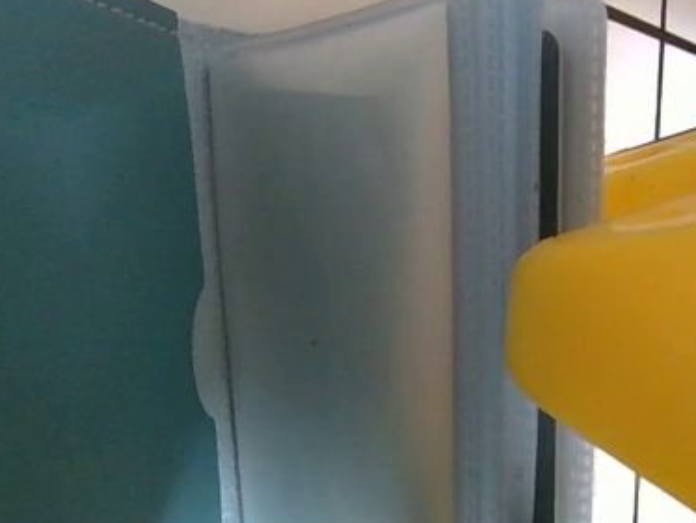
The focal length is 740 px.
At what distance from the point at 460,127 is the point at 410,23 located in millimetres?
14

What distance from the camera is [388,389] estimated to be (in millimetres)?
94

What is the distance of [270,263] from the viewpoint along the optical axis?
113mm

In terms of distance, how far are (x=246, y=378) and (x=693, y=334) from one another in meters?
0.081

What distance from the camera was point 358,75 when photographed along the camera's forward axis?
0.299ft

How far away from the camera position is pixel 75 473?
110mm

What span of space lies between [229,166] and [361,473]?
52 millimetres

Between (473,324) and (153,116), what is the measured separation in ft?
0.210

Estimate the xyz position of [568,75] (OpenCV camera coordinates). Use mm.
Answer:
(24, -20, 80)

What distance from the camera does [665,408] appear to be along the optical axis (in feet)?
0.200

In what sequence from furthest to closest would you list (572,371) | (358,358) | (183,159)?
(183,159), (358,358), (572,371)

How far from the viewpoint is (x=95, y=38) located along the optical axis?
0.359ft

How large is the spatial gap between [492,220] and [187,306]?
6.4 cm

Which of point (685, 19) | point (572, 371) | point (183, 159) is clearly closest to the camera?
point (572, 371)

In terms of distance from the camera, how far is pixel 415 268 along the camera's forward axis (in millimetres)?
86

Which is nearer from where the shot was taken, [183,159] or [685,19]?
[183,159]

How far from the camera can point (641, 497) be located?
10.25 inches

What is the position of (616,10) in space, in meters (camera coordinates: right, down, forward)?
(0.082, -0.076, 0.221)

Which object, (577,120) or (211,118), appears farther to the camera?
(211,118)

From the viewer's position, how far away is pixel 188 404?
12.6 cm

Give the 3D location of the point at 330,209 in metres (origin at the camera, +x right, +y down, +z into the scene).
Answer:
(-0.002, -0.007, 0.099)

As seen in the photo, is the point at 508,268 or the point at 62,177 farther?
the point at 62,177

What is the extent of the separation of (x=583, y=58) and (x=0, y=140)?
73 mm
